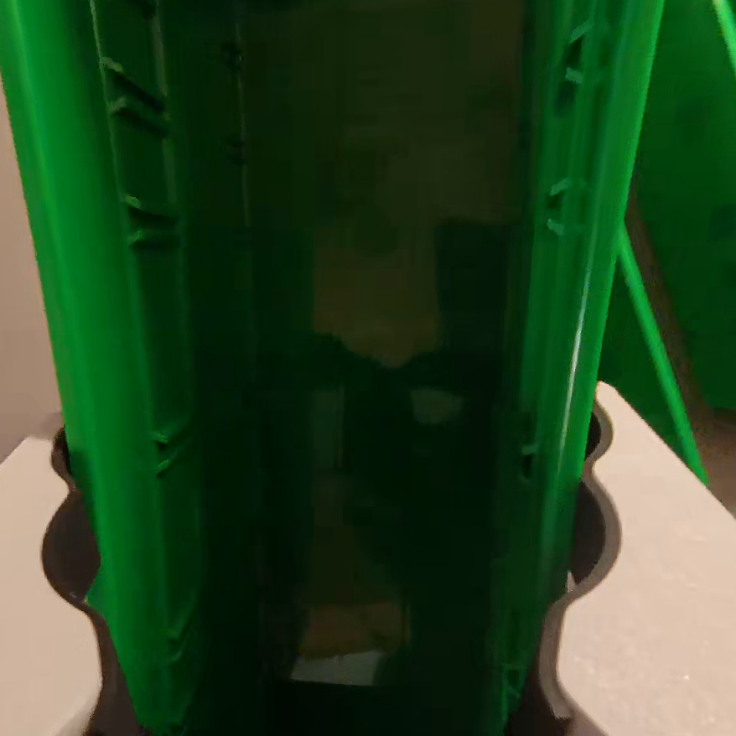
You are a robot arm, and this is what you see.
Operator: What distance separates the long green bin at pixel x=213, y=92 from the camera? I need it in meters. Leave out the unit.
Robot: 0.182
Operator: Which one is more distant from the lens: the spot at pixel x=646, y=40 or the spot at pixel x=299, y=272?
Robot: spot at pixel x=299, y=272
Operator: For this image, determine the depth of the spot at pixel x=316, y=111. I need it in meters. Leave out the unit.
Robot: 0.195
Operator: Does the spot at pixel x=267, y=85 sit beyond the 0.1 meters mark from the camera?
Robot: Yes.
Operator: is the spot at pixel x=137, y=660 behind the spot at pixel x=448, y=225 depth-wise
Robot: No.
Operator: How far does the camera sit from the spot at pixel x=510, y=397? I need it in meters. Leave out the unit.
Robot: 0.186
